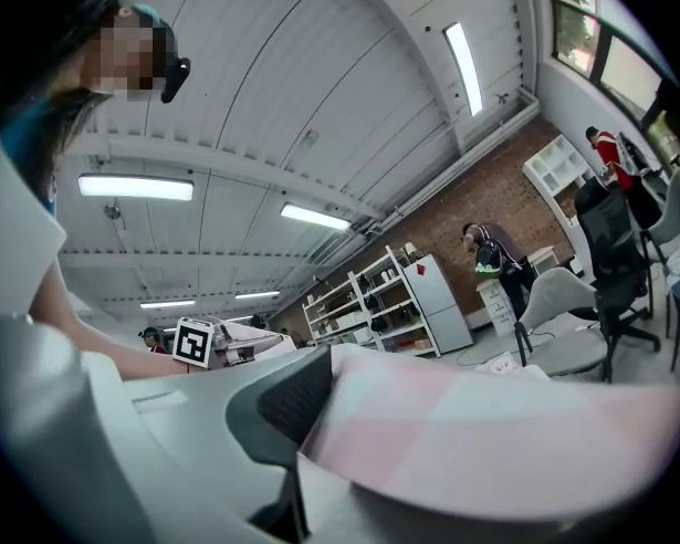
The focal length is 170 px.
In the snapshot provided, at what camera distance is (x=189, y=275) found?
270.9 cm

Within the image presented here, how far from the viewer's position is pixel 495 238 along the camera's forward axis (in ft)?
4.738

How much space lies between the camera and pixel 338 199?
233.3cm

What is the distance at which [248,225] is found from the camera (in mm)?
2274

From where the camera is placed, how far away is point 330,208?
2635 mm

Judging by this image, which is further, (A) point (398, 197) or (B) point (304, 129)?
(A) point (398, 197)

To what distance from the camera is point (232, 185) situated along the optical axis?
159.8 cm

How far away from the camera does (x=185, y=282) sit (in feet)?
9.262

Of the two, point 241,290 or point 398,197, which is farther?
point 241,290

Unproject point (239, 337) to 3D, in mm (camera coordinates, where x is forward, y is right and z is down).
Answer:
(282, -192, 127)

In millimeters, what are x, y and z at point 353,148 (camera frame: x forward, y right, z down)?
(1743, 160, -1490)

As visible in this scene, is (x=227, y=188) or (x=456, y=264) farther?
(x=456, y=264)

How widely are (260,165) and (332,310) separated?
3.233 m

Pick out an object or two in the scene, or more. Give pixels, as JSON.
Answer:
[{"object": "tablecloth", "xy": [483, 433]}]

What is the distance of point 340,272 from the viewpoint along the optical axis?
14.095ft

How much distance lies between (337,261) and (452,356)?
3.112 meters

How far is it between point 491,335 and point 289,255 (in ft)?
12.764

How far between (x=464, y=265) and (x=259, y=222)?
10.981ft
